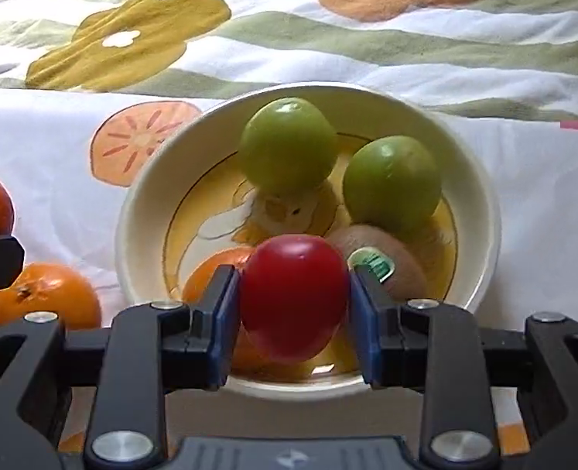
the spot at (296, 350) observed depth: 5.5 inches
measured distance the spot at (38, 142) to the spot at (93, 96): 2.3 inches
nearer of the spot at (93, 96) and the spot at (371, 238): the spot at (371, 238)
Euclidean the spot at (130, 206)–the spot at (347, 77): 16.7 inches
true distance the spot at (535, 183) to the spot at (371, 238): 5.1 inches
